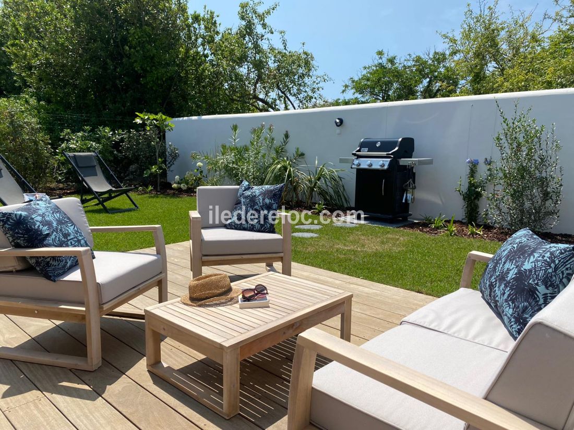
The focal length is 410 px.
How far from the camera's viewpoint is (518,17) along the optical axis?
577 inches

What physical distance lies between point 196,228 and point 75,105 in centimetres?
1103

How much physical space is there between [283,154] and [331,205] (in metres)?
1.62

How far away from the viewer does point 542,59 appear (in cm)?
1316

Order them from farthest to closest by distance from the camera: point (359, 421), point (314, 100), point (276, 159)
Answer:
point (314, 100) > point (276, 159) > point (359, 421)

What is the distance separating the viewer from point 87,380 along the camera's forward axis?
204cm

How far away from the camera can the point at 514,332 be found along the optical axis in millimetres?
1603

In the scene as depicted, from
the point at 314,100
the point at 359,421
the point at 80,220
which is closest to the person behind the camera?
the point at 359,421

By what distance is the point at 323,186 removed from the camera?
7398 millimetres

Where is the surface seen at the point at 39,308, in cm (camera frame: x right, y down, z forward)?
(-131, 50, 219)

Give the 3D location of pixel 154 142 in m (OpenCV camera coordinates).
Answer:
(-3.20, -1.76, 9.92)

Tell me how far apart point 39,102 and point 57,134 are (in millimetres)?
2835

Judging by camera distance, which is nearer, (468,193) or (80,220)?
(80,220)

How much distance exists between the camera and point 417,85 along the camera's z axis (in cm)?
1964

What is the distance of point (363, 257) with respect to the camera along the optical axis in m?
4.31

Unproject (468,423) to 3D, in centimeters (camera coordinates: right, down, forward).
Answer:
(43, 49, 96)

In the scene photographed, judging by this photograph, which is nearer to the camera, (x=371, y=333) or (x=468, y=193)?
(x=371, y=333)

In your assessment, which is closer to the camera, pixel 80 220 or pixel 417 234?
pixel 80 220

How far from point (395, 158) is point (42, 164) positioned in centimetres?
731

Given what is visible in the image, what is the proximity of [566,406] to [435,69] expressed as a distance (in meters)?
20.6

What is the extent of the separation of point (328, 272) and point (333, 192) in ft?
12.2

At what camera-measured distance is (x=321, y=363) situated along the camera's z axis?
2.25 metres

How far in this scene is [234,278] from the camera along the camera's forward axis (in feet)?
12.1
